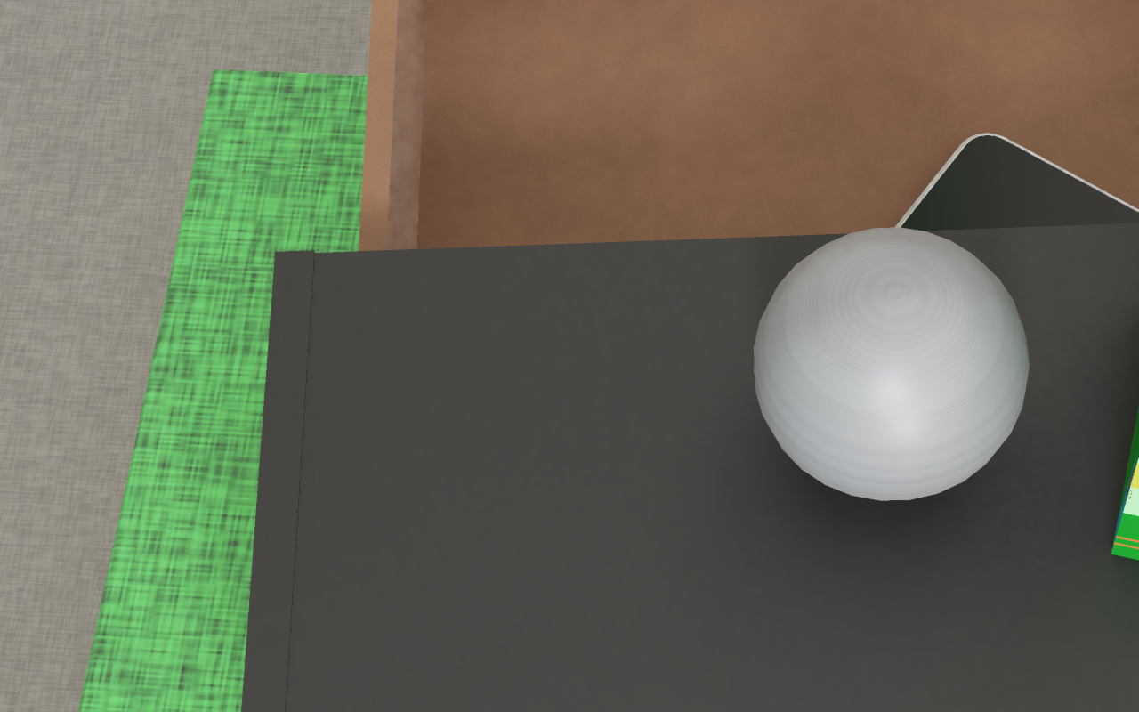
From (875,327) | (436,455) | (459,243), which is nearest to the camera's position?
(875,327)

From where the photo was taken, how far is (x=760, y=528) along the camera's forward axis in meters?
0.613

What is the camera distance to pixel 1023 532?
1.991 ft

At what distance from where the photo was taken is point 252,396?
106.8 cm

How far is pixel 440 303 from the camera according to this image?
2.140ft

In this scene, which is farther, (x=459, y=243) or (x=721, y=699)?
(x=459, y=243)

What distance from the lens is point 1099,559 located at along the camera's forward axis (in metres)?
0.602

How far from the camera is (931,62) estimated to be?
30.96 inches

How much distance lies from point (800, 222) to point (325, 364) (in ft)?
0.601

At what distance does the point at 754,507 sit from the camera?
0.616 m

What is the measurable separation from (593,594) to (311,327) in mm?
110

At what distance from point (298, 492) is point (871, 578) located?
0.148m

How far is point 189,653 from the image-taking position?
3.311ft

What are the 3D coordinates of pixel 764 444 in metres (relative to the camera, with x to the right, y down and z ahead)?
(0.050, 0.023, 0.624)

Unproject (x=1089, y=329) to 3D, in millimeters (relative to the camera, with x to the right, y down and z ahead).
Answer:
(135, -7, 634)

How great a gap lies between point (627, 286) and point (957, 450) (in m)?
0.116

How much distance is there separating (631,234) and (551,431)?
145 mm

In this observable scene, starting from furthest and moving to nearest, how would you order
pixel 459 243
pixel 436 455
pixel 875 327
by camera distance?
1. pixel 459 243
2. pixel 436 455
3. pixel 875 327

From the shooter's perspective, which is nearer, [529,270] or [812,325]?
[812,325]

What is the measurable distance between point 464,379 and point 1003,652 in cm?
15.6

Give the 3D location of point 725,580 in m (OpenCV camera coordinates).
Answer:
(0.039, 0.056, 0.606)

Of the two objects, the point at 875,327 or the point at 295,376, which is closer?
the point at 875,327

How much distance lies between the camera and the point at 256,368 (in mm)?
1075
